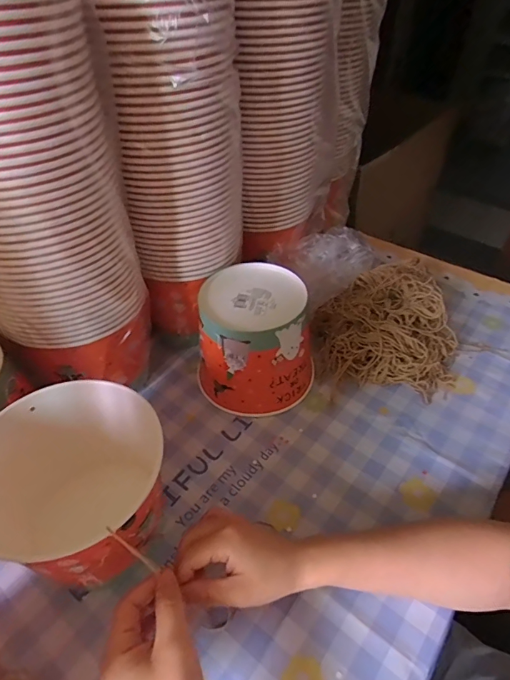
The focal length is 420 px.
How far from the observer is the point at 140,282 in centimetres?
48.4

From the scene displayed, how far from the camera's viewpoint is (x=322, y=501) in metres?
0.465

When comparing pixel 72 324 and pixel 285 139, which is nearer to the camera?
pixel 72 324

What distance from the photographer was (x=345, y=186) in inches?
30.01

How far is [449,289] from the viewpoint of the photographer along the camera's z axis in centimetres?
75.1

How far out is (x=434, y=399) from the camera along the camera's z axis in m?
0.565

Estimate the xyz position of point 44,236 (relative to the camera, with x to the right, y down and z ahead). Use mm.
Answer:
(-180, -89, 363)

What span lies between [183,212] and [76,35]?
0.599 ft

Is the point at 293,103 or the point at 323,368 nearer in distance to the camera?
the point at 293,103

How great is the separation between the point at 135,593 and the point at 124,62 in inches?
16.85

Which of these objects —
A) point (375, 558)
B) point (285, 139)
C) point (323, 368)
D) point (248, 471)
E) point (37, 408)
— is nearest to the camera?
point (375, 558)

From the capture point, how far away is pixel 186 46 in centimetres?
36.2

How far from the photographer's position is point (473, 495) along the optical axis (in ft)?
1.539

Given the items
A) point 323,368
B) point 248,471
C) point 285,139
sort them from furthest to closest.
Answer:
point 323,368
point 285,139
point 248,471

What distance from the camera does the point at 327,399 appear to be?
562mm

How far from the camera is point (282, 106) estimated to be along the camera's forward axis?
1.684 feet

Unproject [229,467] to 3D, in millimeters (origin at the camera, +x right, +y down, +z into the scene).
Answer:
(-30, 149, 495)

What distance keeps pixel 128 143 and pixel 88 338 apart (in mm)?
203

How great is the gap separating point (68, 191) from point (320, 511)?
0.396 meters

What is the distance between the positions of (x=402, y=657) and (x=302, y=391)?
288mm

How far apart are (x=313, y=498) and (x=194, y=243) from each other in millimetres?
321

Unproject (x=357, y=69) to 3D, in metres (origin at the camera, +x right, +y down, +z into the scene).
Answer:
(0.153, -0.403, 0.631)

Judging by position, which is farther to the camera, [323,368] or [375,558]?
[323,368]
